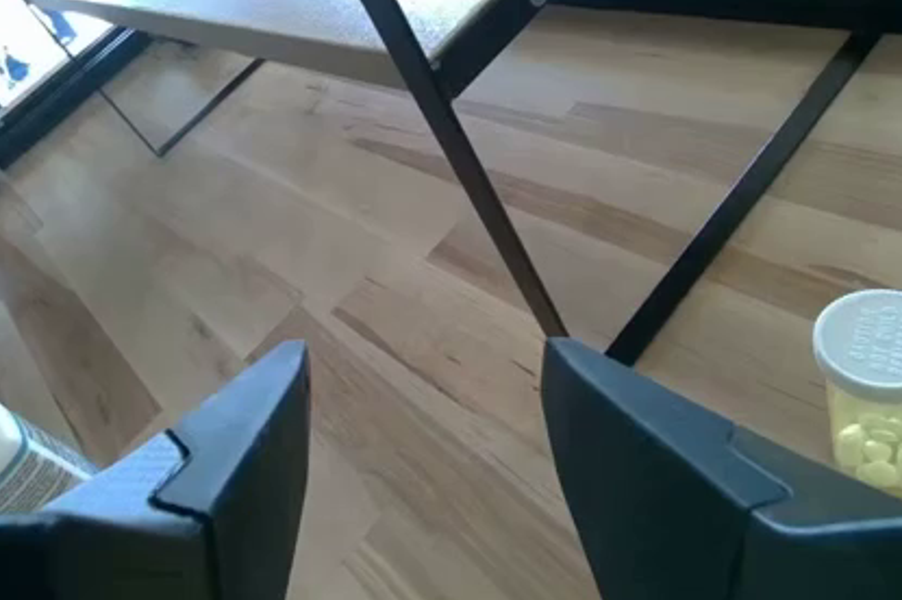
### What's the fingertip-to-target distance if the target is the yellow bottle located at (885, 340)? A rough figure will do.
The gap is 12 cm.

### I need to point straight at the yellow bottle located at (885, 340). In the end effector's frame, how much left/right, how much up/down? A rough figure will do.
Shift 11 cm right and 2 cm down.

